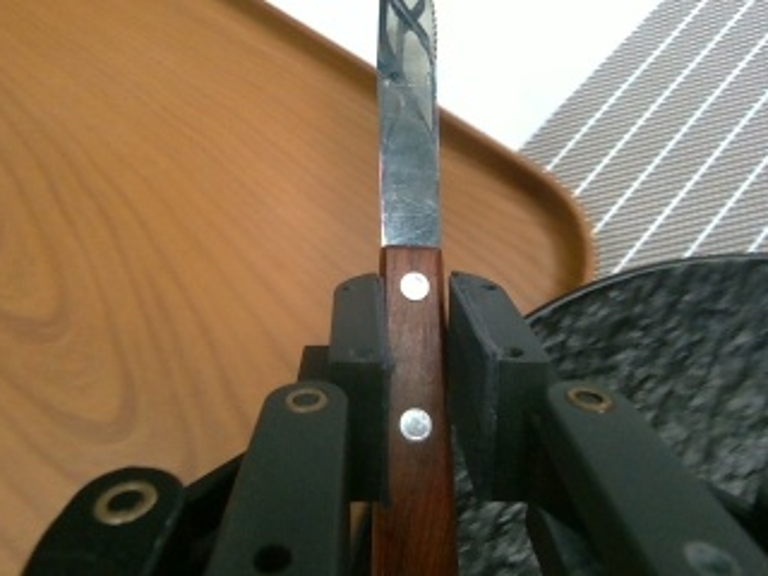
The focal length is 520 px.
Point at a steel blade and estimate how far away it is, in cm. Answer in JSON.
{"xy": [406, 42], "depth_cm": 11.8}
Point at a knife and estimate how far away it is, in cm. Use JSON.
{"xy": [414, 517], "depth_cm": 8.0}
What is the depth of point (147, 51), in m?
0.22
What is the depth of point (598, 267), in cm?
16.3
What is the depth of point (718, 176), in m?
0.17
